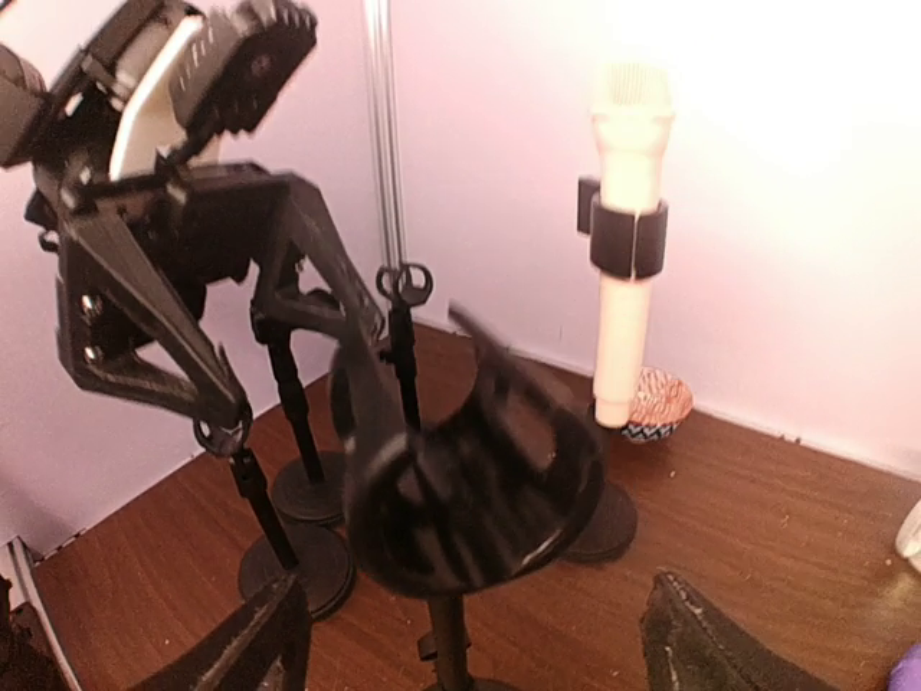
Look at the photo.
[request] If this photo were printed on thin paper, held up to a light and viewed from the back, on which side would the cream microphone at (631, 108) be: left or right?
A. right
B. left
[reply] B.
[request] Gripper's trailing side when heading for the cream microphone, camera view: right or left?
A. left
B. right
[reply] A.
